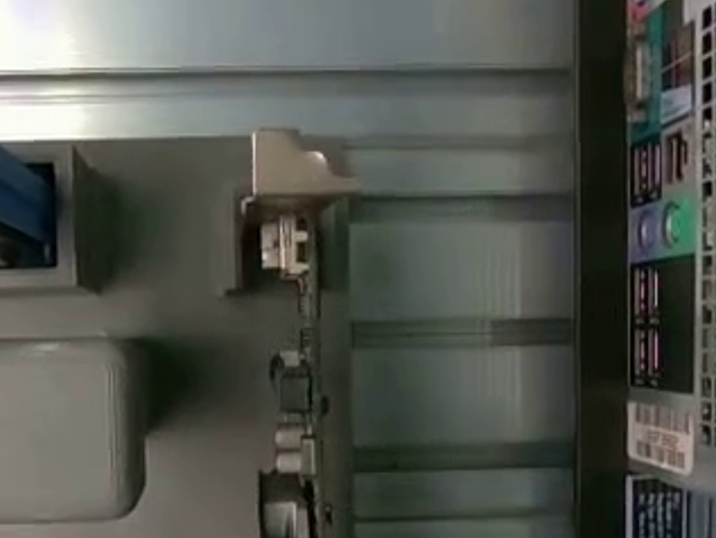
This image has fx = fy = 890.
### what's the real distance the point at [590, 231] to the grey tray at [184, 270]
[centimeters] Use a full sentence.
The grey tray at [184, 270] lies at a distance from the point at [590, 231] of about 12.3 cm.

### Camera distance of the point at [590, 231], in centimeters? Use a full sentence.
The estimated depth of the point at [590, 231] from the camera is 27.9 cm.

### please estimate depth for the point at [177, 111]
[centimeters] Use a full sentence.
The point at [177, 111] appears at a camera distance of 28.2 cm.

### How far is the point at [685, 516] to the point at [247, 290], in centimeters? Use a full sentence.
Measured in 3D, the distance from the point at [685, 516] to the point at [247, 290] is 15.1 cm.

